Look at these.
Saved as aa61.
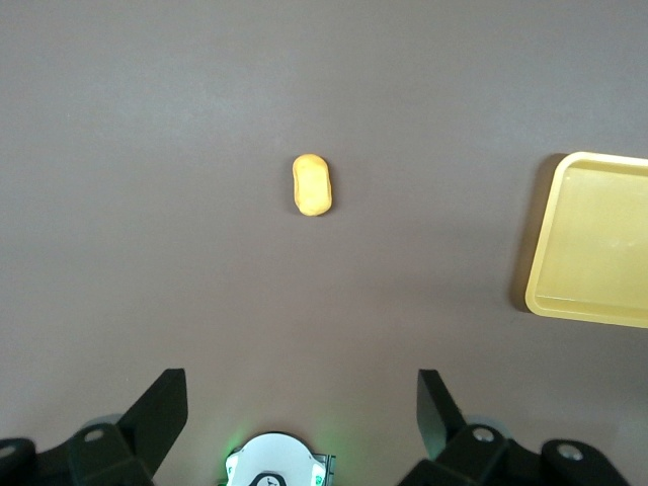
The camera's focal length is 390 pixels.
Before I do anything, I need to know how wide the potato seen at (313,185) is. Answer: 0.058 m, roughly.
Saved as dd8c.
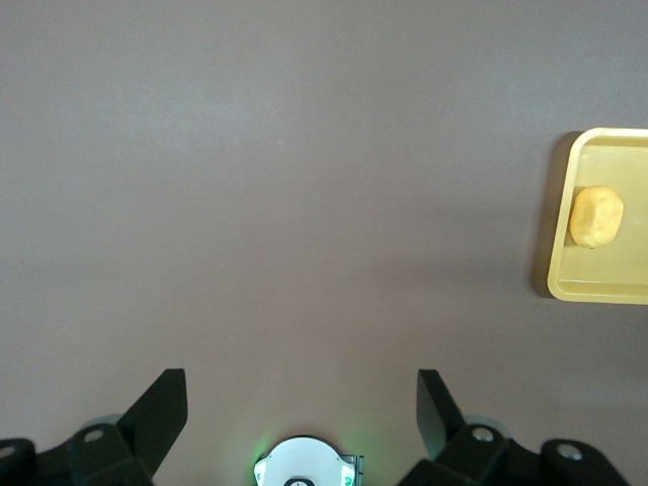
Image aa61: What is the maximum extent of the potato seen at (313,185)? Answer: close to 0.094 m
